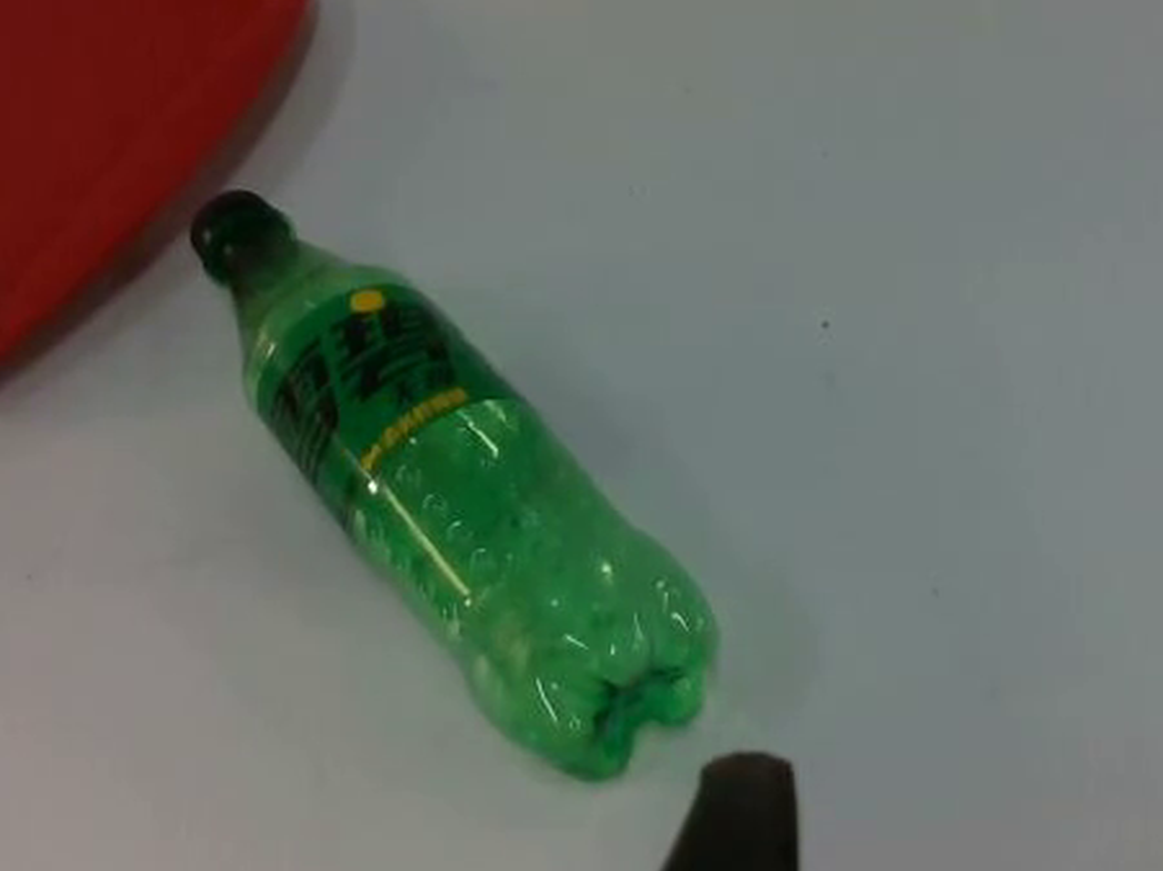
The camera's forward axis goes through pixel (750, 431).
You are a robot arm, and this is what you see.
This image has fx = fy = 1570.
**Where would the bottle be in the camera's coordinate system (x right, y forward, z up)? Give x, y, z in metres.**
(-0.046, 0.410, -0.049)

